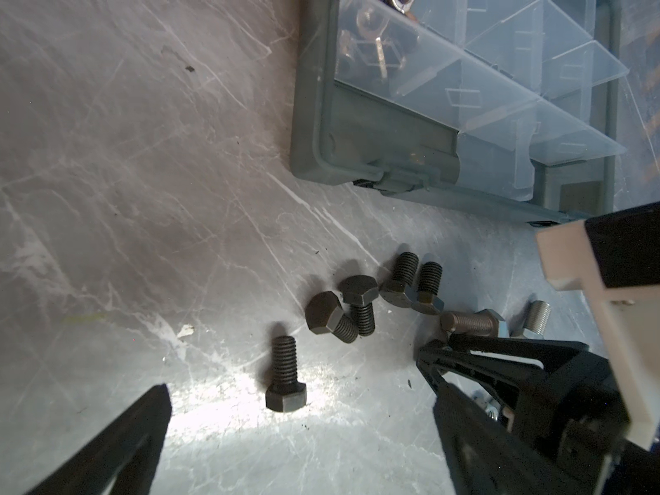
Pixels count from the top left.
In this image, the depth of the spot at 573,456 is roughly 5 inches.
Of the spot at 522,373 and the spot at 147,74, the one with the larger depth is the spot at 522,373.
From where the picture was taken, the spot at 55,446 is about 4 inches away.
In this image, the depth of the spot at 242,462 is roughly 6 inches.
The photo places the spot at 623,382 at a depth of 5 inches.
